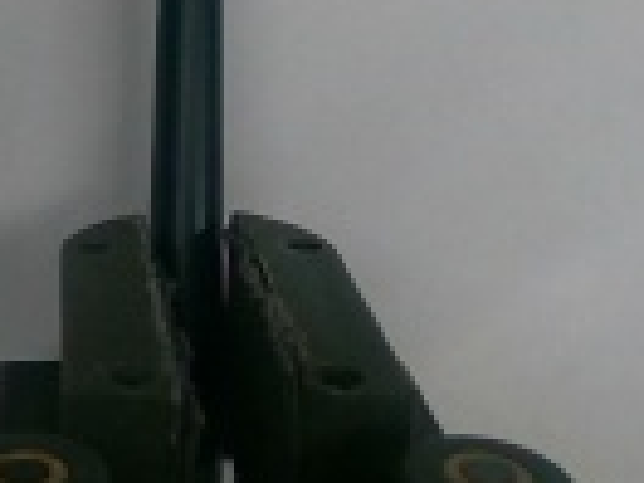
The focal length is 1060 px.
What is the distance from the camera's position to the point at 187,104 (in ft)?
0.304

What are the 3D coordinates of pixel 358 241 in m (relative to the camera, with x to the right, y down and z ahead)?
(0.004, 0.000, 0.124)

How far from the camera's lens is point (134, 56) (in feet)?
0.392

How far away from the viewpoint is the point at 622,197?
0.132 metres

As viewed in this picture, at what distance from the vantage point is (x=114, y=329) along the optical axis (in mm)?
80

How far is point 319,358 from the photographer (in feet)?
0.258

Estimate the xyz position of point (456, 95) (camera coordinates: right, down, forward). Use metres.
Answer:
(0.015, -0.017, 0.128)

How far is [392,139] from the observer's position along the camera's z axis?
12.6 cm

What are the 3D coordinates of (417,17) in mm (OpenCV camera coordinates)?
(10, -26, 128)

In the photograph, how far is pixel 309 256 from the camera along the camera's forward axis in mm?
93

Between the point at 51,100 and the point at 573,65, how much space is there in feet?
0.199

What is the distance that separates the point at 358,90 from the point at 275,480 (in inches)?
2.31

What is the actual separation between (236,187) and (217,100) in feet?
0.089

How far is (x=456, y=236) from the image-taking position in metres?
0.127

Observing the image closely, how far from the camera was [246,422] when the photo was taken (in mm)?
86

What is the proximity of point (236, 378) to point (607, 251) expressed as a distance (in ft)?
0.192
